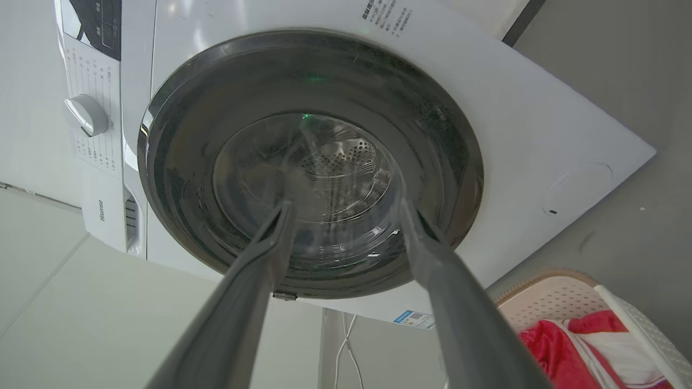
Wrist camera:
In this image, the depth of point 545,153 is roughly 39.1 centimetres.
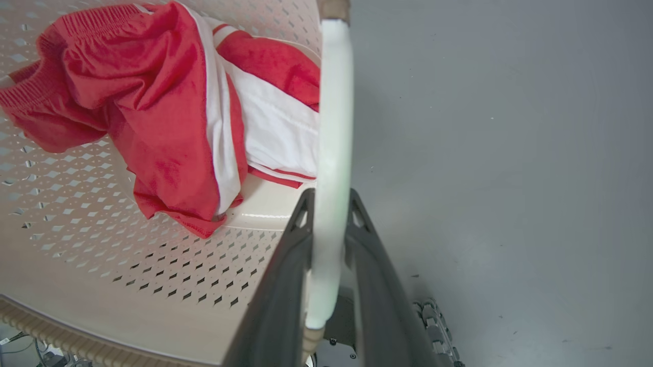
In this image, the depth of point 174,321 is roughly 16.8 centimetres.
